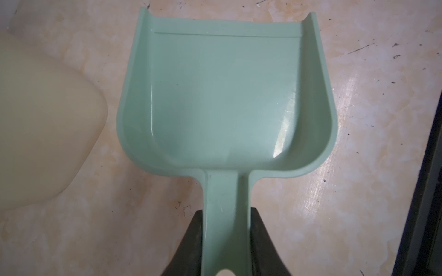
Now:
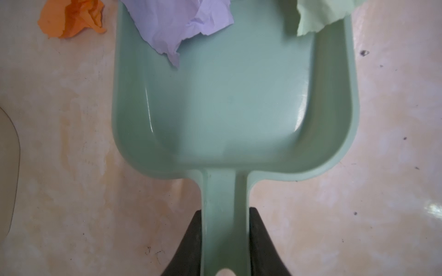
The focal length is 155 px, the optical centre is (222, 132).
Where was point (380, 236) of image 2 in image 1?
[341, 198]
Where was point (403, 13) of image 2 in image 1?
[339, 72]
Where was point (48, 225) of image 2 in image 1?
[104, 181]
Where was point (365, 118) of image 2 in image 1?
hidden
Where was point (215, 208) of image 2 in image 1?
moved
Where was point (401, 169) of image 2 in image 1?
[348, 153]
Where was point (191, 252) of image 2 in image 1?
on the gripper
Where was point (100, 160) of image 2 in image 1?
hidden
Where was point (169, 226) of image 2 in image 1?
[198, 185]
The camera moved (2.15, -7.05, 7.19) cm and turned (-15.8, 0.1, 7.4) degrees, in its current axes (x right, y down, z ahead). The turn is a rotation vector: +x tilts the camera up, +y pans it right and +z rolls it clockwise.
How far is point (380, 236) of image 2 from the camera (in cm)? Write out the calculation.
In image 1: (341, 198)
Lens distortion: small, but non-square pixels can throw off triangulation
Estimated depth ≈ 11.6 cm
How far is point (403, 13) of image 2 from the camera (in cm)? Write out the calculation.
In image 1: (339, 72)
Lens distortion: small, but non-square pixels can throw off triangulation
Estimated depth ≈ 9.5 cm
